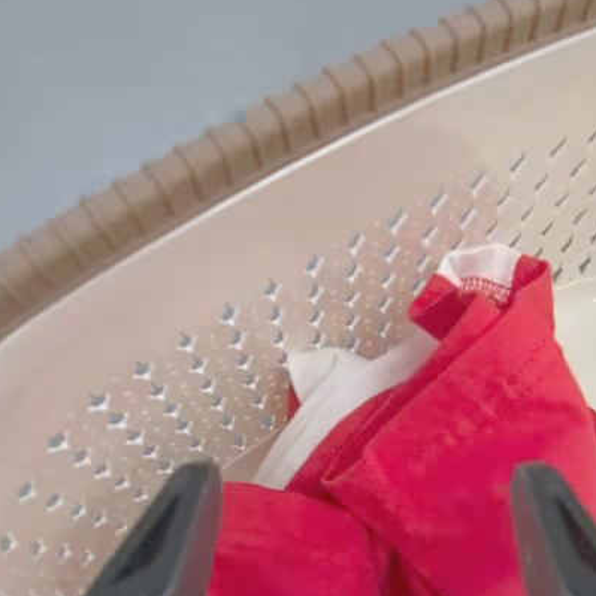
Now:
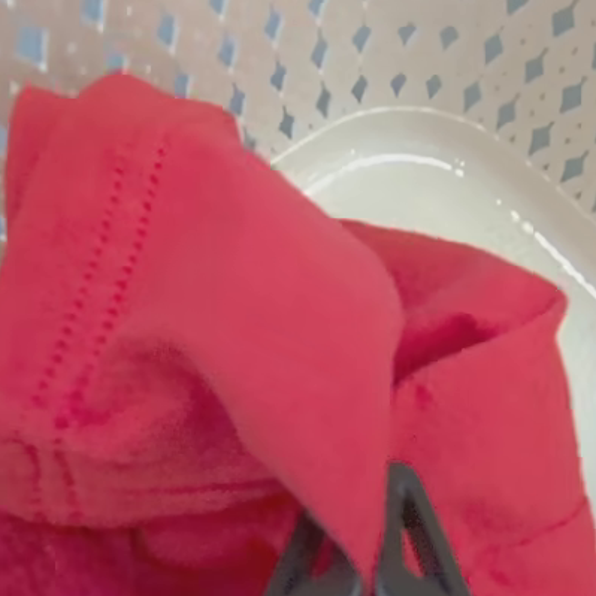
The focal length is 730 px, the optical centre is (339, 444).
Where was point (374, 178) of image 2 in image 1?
out of view
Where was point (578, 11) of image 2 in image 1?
out of view
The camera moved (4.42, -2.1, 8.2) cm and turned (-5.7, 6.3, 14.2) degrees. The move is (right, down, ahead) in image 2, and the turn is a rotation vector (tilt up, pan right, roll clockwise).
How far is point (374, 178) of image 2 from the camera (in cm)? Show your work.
In image 1: out of view, so can't triangulate
Depth by eye: about 21.1 cm
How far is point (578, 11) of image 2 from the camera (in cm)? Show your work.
In image 1: out of view, so can't triangulate
Depth by eye: about 16.7 cm
